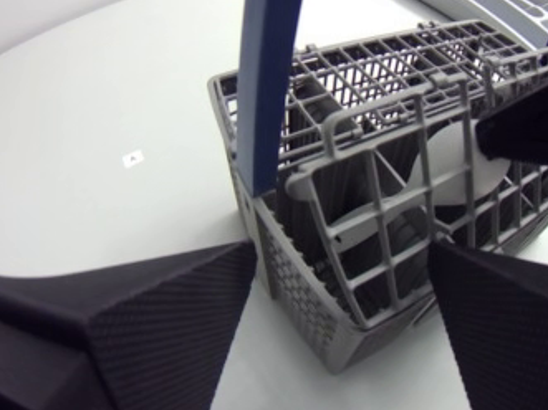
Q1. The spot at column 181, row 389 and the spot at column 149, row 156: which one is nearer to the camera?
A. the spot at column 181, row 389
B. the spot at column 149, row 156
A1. A

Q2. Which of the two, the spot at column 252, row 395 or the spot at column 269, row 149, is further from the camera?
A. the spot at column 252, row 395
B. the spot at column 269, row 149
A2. A

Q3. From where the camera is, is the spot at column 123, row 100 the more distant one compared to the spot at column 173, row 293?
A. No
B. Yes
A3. B

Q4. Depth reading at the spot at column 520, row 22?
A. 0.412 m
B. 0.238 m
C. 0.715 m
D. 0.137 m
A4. A

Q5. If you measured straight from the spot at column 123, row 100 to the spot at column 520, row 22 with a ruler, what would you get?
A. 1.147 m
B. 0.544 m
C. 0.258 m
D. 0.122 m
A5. B

